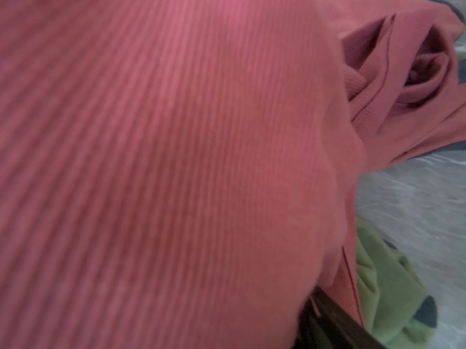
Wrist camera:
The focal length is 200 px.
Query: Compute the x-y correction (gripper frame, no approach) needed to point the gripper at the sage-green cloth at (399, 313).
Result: The in-plane displacement from the gripper axis to the sage-green cloth at (399, 313) amounts to 12.2cm to the right and 4.0cm down.
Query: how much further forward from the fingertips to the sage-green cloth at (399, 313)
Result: About 0.9cm along the axis.
